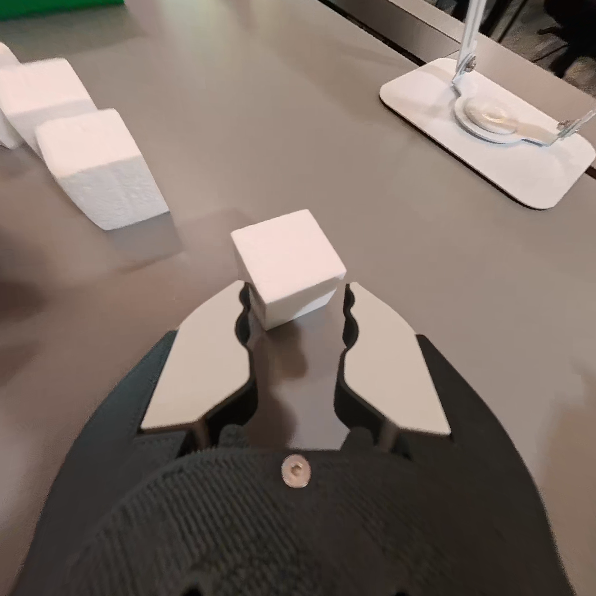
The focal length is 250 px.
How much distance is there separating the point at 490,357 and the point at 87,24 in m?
0.521

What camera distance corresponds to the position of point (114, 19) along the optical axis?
290 millimetres

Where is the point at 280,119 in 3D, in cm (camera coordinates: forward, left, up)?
(25.6, 1.8, 18.3)

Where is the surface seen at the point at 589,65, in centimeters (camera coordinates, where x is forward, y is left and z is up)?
(202.3, -236.2, 188.3)

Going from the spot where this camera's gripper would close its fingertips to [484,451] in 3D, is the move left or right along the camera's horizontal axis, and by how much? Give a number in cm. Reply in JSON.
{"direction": "right", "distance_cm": 4.4}

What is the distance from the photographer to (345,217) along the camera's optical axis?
21.5cm

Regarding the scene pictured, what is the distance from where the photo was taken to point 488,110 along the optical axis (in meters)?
0.284

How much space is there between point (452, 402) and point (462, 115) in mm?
347

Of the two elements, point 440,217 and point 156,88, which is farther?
point 156,88

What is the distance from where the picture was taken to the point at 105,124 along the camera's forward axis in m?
0.157

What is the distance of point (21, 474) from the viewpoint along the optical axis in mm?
124

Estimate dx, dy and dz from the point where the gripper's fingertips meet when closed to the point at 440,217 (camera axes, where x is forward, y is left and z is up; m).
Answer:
(0.082, -0.130, 0.067)

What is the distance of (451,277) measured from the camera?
0.667ft

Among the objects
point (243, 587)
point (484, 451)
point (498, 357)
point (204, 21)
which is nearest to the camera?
point (243, 587)

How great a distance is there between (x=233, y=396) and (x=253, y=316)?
0.104 metres

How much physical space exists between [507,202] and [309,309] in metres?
0.237

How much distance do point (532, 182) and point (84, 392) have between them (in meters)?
0.416

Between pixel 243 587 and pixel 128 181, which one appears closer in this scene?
pixel 243 587

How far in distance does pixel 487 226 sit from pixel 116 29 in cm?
45.1

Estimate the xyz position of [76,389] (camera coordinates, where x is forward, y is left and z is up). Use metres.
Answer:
(0.141, 0.125, -0.052)

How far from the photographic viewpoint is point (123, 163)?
0.149 meters

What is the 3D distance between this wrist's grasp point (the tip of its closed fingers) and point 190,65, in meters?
0.301

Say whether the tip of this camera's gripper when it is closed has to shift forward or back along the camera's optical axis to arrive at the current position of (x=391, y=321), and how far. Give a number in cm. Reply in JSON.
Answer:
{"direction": "back", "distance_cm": 4.6}

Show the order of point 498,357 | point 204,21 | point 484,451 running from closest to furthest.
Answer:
1. point 484,451
2. point 498,357
3. point 204,21

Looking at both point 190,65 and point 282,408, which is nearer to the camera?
point 282,408

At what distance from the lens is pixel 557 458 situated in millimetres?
157

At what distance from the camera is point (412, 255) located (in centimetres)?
20.8
